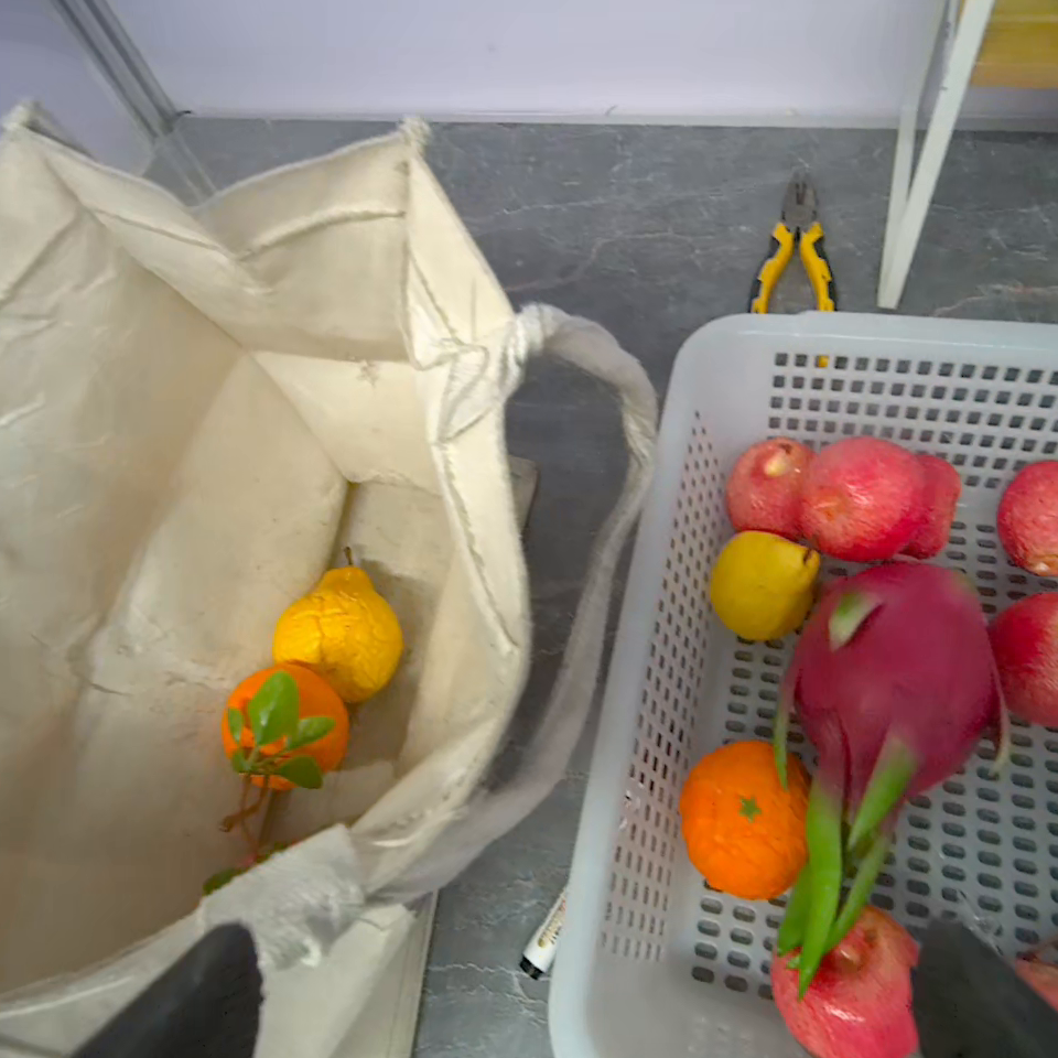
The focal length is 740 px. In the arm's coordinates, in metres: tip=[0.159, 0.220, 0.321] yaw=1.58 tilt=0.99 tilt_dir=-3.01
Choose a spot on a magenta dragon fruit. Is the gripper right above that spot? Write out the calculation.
Magenta dragon fruit: pixel (889, 684)
Where the gripper would land: (700, 983)
Offset right in the image ≈ 0.093 m
Offset up in the image ≈ 0.102 m
Image right, in the arm's axes = (cos(yaw), sin(yaw)) = (cos(1.58), sin(1.58)) = (-0.009, 1.000)
Image up, in the arm's axes = (-sin(yaw), cos(yaw)) = (-1.000, -0.009)
Move = offset right × image right + offset up × image up = 0.093 × (-0.009, 1.000) + 0.102 × (-1.000, -0.009) = (-0.103, 0.092) m
Goal = tip + move = (0.159, 0.220) + (-0.103, 0.092) = (0.056, 0.312) m
Distance to move = √((-0.103)² + 0.092²) = 0.138 m
Lined up (within 0.02 m)? 0.138 ≥ 0.02, so no
